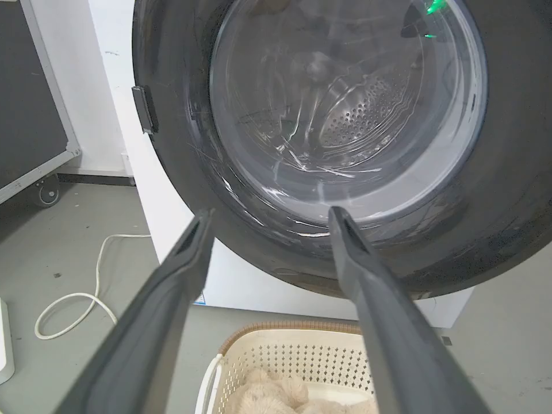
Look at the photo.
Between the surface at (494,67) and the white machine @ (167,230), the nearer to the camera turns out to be the surface at (494,67).
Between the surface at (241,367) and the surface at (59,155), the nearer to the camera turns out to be the surface at (241,367).
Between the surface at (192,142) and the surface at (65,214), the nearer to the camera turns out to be the surface at (192,142).
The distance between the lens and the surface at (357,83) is 15.0 in.
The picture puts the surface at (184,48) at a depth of 13.3 in.
